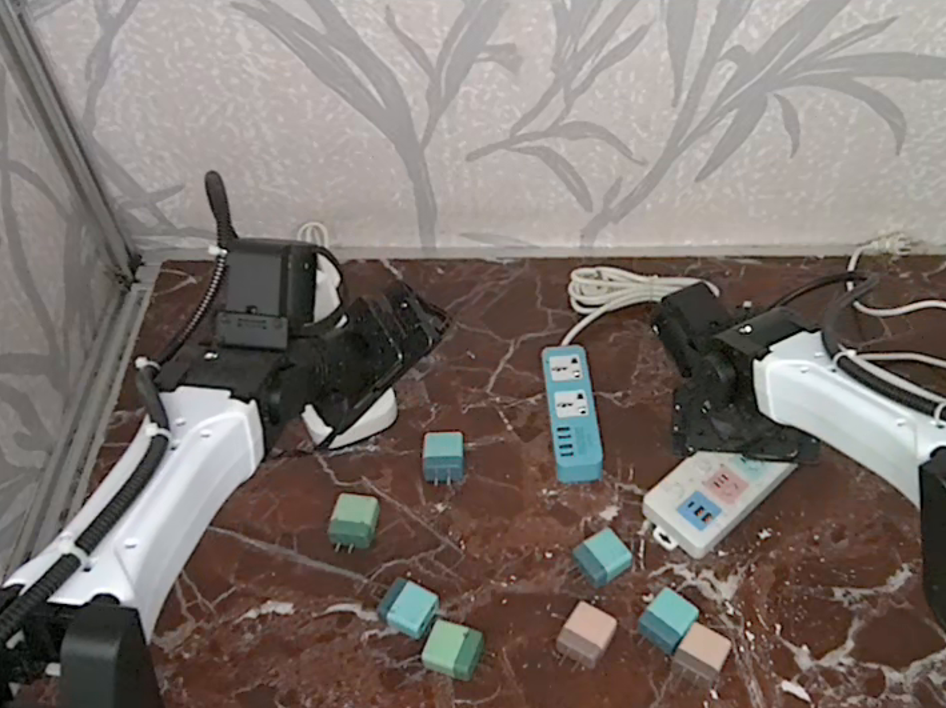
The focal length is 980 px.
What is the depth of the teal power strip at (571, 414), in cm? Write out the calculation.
Edges: (561, 342), (581, 485)
True size ~ 16.7 cm
Apparent size = sqrt((581 - 561)**2 + (485 - 342)**2) = 144 px
Distance from the camera = focal length * true size / apparent size = 980 * 16.7 / 144 = 113.7 cm
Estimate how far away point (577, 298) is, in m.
1.193
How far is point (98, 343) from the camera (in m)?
1.229
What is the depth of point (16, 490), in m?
1.062
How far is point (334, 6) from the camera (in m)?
1.027
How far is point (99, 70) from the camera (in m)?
1.080
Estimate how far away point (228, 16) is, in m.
1.030
